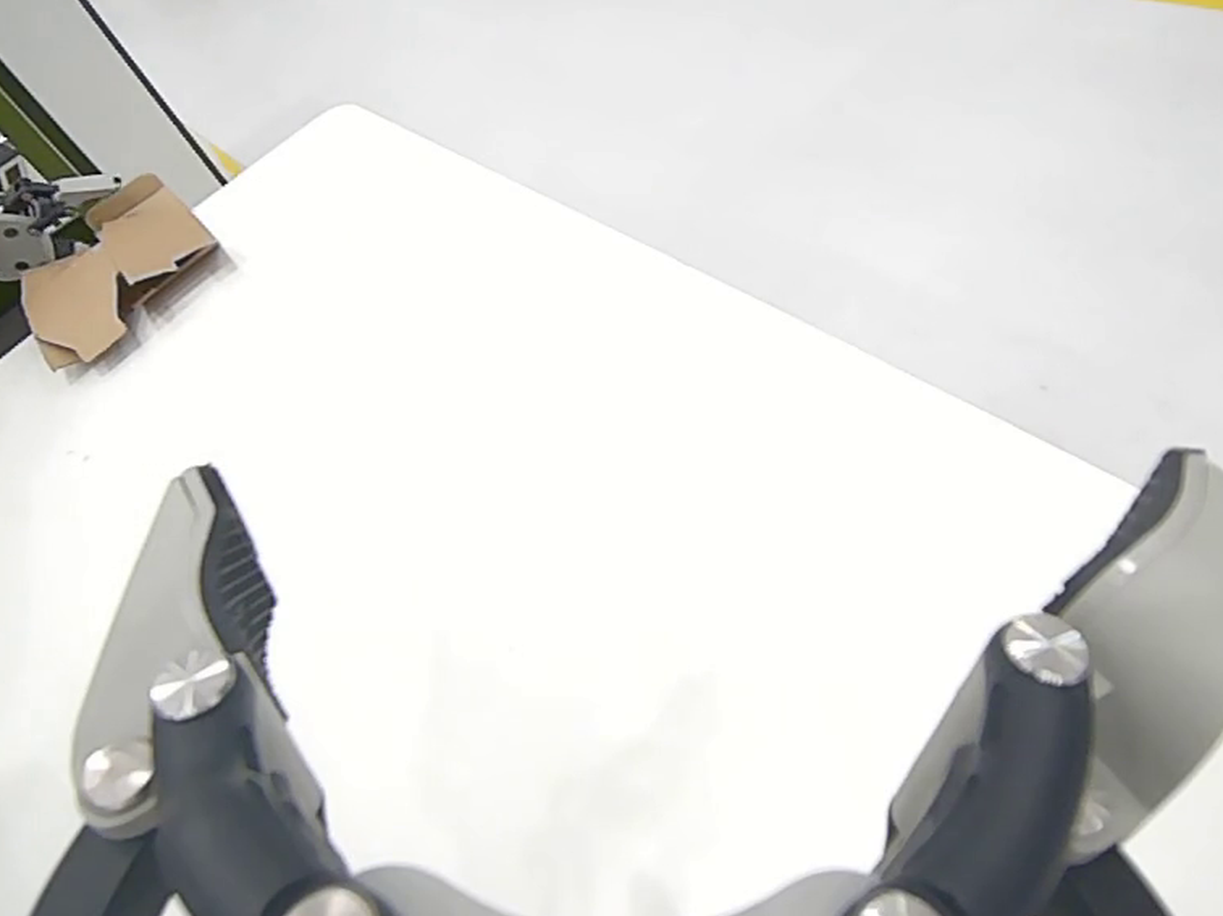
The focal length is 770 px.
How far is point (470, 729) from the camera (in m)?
0.311
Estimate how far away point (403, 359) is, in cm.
46.5
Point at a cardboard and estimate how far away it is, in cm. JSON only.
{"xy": [76, 306], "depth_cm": 56.7}
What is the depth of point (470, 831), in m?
0.286
